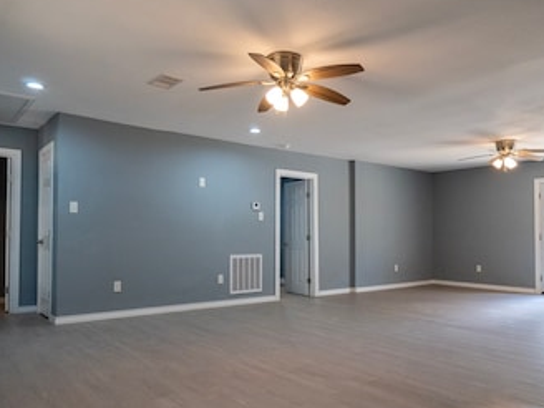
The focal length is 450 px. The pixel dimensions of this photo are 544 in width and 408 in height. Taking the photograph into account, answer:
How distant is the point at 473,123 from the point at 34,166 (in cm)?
561

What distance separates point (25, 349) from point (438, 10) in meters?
4.30

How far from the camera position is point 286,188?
837 centimetres

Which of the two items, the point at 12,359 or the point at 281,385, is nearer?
the point at 281,385

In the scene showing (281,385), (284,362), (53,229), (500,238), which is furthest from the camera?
(500,238)

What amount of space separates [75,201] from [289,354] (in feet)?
10.4

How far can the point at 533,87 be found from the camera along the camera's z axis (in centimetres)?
403

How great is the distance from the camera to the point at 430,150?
7.11 meters

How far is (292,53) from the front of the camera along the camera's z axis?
3338mm

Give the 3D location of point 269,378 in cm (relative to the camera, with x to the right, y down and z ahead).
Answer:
(-1, 128, 324)

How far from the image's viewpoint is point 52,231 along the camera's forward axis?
545 cm

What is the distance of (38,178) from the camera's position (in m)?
6.14

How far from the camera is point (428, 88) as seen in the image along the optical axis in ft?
13.6

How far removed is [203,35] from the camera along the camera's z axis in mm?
3201

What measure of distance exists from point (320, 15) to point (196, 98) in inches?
82.3

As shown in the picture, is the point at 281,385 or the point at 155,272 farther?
the point at 155,272

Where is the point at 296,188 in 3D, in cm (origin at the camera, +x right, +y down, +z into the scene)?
(46, -26, 809)

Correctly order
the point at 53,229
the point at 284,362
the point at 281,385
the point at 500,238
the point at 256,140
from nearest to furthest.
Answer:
the point at 281,385 < the point at 284,362 < the point at 53,229 < the point at 256,140 < the point at 500,238

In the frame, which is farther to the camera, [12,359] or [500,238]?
[500,238]

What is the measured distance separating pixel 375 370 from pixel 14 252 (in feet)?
16.0

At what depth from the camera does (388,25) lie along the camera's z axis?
117 inches

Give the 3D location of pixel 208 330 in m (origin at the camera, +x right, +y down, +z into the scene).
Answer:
(-0.67, 1.37, 4.86)

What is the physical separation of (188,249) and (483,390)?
4.25 meters
